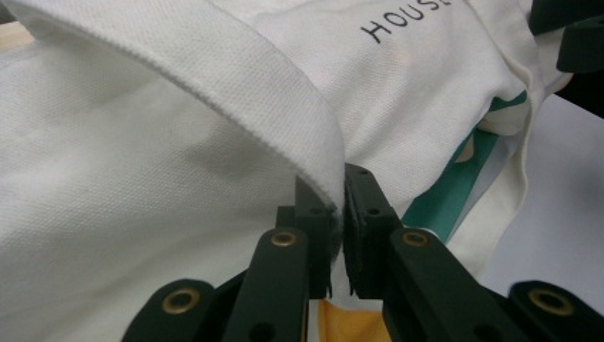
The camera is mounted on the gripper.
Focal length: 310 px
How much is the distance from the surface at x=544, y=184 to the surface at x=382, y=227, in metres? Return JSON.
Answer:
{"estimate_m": 0.243}
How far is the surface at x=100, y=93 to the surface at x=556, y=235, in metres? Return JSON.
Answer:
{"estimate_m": 0.277}
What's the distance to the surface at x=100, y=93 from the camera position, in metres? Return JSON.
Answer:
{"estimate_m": 0.089}
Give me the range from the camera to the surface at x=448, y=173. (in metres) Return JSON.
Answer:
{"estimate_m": 0.211}
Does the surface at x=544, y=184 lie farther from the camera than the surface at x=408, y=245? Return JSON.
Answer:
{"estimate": true}
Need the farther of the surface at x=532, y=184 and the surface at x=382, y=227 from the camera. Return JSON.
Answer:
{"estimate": "surface at x=532, y=184"}
